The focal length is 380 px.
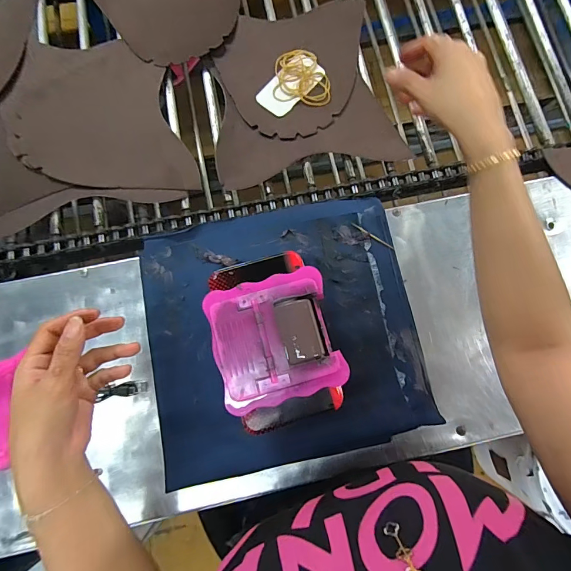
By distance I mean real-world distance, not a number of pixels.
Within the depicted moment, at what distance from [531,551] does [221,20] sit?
2.255 ft

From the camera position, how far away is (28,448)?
30.3 centimetres

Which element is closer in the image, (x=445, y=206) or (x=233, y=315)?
(x=233, y=315)

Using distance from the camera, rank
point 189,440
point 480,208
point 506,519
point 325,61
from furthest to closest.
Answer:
point 325,61 > point 189,440 > point 480,208 > point 506,519

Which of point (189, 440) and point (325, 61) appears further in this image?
point (325, 61)

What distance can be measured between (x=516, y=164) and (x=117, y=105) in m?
0.507

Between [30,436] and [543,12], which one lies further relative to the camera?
[543,12]

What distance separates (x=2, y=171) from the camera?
521 millimetres

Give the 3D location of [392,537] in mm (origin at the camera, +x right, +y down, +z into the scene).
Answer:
(66, 155, 235)

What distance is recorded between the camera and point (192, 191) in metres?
0.517

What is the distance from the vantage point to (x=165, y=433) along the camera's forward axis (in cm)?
43.6

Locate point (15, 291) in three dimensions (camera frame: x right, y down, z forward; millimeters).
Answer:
(-325, 7, 480)

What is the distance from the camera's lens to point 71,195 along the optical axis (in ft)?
1.689

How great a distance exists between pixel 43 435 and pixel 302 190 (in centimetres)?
38.5

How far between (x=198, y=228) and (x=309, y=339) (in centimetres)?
23.2

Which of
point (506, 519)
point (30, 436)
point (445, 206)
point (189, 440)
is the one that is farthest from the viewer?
point (445, 206)

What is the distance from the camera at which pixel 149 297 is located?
46.6 centimetres

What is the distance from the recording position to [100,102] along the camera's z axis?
539 millimetres

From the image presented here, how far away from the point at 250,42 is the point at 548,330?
535 millimetres

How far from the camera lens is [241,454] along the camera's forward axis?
427 millimetres

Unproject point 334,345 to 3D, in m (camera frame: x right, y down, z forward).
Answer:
(0.058, 0.069, 0.441)

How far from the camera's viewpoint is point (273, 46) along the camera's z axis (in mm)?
548

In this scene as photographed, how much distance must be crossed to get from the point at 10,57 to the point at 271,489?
0.736 metres
